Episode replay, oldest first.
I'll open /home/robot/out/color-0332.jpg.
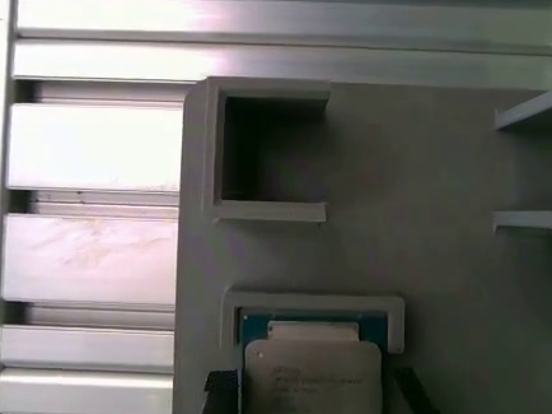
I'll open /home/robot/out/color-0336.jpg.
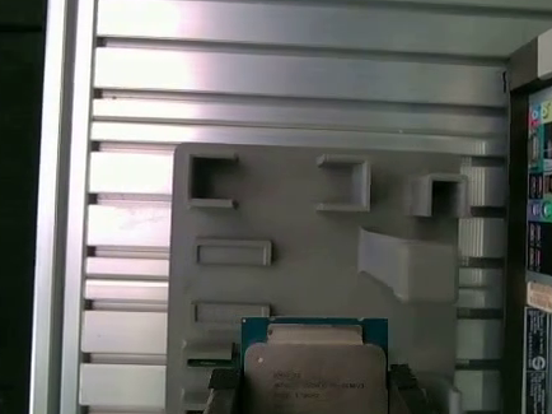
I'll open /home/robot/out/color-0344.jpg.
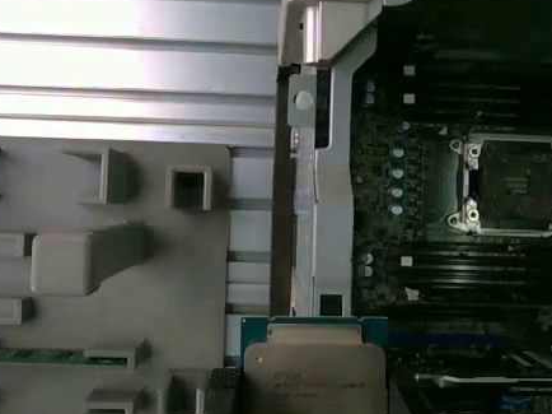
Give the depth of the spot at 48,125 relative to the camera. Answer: About 38.2 cm
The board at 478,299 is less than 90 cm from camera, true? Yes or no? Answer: Yes
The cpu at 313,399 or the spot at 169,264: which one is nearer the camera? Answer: The cpu at 313,399
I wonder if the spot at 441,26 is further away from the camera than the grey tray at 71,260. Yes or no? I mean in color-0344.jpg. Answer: Yes
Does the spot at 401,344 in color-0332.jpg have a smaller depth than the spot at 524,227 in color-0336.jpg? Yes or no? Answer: Yes
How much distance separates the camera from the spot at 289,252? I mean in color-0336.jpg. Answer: About 38.1 cm
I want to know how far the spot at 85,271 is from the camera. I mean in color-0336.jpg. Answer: About 38.6 cm
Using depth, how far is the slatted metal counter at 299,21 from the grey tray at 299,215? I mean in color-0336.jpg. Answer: About 15.1 cm
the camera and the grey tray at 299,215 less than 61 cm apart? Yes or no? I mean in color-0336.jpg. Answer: Yes
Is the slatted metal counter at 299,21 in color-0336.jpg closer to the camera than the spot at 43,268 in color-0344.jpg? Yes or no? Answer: No
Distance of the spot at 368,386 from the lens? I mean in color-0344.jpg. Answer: About 15.1 cm
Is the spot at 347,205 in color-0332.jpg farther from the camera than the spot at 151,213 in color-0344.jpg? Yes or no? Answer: No
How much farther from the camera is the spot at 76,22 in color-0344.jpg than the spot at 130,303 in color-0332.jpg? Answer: 20.0 cm
